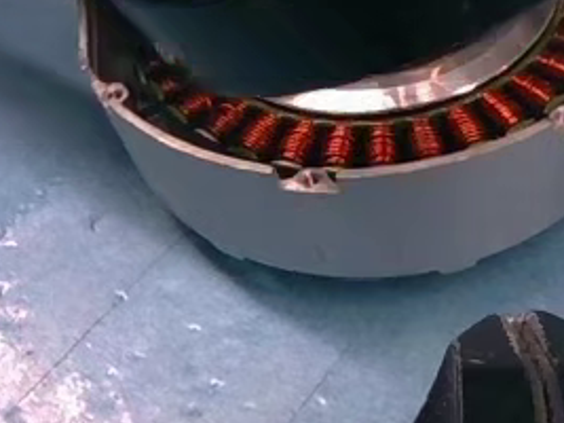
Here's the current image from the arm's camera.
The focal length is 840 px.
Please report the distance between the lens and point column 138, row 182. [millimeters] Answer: I'd estimate 152 mm.
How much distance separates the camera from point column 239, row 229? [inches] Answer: Somewhere near 4.9 in.
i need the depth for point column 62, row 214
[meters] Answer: 0.151 m from the camera.
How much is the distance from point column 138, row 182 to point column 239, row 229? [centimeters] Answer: Close to 3.5 cm.
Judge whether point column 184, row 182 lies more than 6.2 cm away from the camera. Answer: yes
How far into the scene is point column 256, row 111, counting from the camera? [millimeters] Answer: Roughly 125 mm from the viewpoint.
